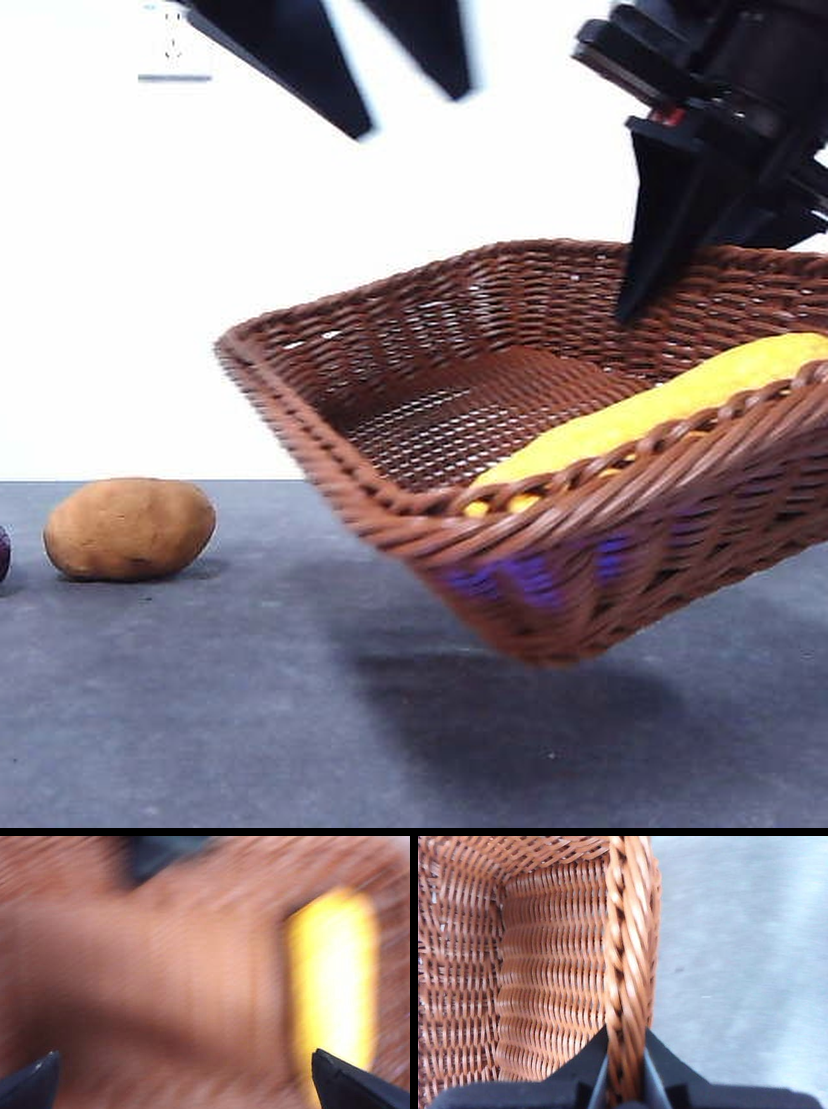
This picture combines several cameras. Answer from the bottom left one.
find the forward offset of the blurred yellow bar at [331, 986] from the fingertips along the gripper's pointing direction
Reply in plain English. Along where the gripper points, the separation between its tips and the blurred yellow bar at [331, 986] is 10.6 cm.
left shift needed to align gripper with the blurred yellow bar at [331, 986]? No.
